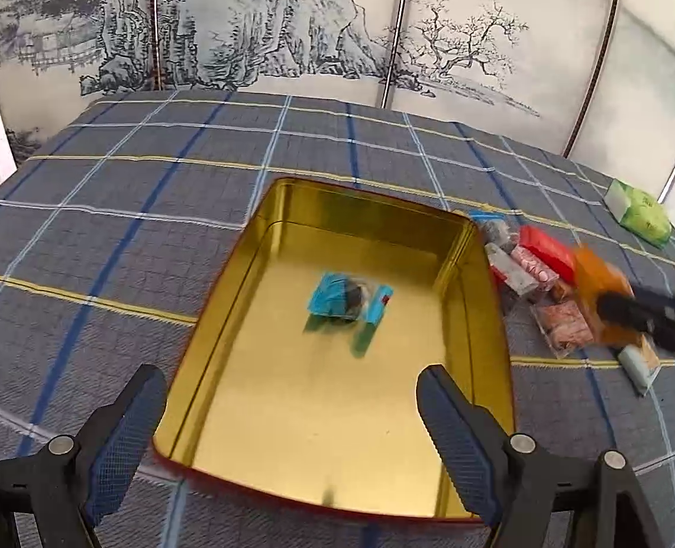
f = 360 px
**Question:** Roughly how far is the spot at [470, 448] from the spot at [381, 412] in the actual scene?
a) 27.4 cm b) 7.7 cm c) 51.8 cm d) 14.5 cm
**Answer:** d

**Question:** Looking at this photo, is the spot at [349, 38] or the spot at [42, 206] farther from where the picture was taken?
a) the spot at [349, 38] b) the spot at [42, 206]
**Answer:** a

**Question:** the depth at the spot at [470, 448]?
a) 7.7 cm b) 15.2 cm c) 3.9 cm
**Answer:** a

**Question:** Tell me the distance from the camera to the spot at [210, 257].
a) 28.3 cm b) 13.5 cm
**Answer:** a

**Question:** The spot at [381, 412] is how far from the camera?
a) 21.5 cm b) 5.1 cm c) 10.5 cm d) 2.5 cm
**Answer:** a

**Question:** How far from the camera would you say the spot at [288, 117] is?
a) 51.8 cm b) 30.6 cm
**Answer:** a

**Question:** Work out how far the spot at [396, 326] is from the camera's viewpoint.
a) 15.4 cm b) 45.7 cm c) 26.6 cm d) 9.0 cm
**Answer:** c

